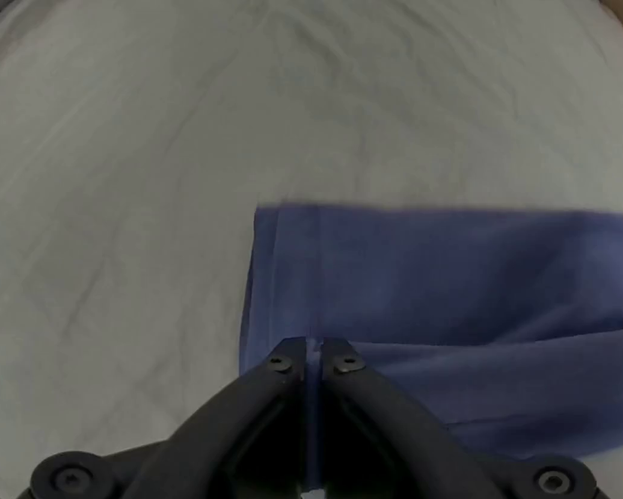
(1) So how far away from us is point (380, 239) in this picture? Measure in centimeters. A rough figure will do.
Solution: 18 cm
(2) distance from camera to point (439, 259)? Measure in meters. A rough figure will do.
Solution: 0.18 m
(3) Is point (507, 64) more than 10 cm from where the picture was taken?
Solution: yep
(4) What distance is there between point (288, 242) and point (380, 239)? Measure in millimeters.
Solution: 49 mm
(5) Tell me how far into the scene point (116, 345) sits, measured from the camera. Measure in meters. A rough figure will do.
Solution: 0.15 m
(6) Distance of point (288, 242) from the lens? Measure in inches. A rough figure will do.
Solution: 7 in
